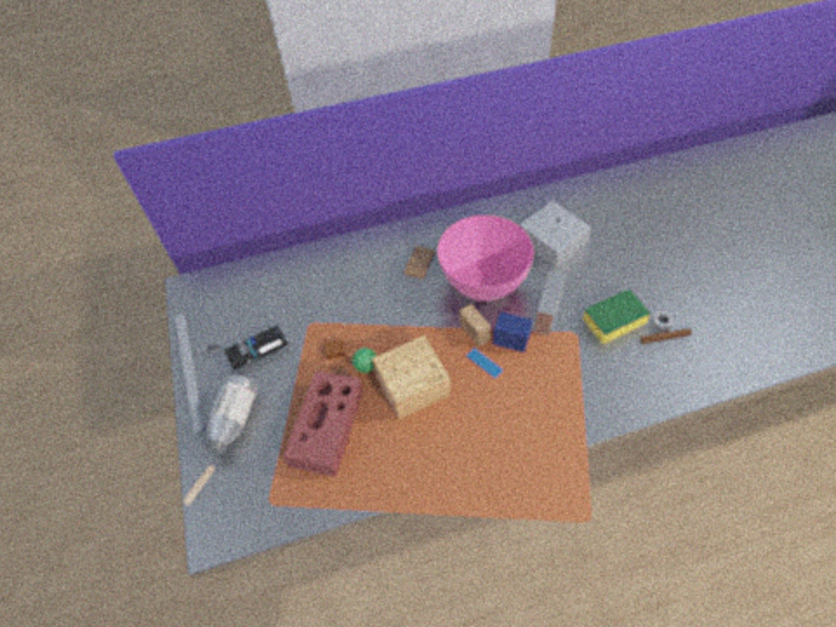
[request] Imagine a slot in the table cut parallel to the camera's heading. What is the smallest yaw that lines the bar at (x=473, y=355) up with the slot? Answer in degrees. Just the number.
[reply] 41
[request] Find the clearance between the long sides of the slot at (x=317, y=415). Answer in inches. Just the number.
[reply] 1.1
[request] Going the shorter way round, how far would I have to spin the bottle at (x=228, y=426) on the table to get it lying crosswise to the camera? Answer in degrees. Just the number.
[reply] 79
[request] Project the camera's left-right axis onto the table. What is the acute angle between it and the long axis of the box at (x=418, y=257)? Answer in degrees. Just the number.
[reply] 70
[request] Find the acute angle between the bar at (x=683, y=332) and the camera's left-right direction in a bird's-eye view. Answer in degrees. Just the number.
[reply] 10
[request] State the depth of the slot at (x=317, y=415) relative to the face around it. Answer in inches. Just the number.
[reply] 0.7
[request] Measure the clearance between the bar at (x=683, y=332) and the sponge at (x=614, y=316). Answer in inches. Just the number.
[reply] 0.9
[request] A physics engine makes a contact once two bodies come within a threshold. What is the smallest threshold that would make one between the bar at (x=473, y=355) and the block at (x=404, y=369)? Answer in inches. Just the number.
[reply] 2.3
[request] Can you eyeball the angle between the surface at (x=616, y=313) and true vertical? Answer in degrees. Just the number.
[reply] 90
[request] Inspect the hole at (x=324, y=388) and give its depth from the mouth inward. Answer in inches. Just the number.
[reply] 0.8
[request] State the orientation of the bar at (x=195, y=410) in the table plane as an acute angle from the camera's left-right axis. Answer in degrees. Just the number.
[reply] 70
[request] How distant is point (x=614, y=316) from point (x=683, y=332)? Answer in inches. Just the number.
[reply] 4.9
